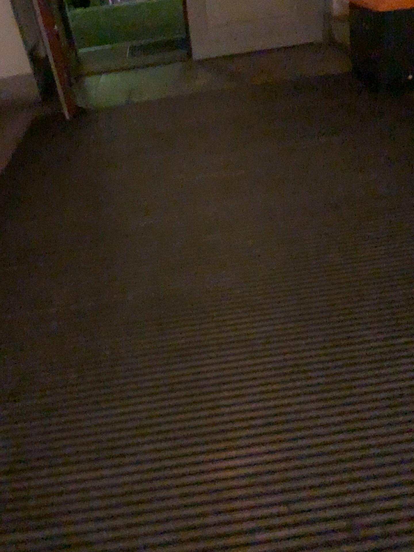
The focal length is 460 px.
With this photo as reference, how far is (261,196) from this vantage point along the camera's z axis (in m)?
2.74

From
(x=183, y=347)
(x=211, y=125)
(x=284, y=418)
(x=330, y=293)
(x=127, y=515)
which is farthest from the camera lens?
(x=211, y=125)

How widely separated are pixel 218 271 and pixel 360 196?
3.31 ft

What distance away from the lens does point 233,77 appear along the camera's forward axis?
478 centimetres

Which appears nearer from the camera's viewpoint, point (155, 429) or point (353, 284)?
point (155, 429)

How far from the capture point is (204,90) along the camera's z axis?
4.56 metres

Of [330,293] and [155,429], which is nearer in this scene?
[155,429]

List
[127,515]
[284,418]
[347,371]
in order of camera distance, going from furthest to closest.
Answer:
[347,371] > [284,418] > [127,515]

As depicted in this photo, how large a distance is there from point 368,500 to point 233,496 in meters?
0.38

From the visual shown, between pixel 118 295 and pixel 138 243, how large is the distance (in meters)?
0.42

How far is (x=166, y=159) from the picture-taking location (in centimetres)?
335

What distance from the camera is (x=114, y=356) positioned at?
6.08 feet

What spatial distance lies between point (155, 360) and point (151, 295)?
40cm

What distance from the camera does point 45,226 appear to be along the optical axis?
9.07 feet

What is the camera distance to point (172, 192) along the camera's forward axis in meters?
2.92

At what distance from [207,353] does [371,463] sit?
70cm

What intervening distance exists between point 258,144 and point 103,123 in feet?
5.28

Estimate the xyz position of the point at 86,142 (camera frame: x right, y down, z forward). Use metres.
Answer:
(-1.00, -1.06, 3.84)

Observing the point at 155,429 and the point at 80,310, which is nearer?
the point at 155,429

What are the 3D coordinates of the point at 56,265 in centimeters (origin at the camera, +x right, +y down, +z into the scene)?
(-78, -3, 241)

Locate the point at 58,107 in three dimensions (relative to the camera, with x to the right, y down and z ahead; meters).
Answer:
(-1.51, -1.65, 4.72)

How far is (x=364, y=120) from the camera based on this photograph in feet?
11.4

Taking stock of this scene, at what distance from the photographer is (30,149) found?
153 inches
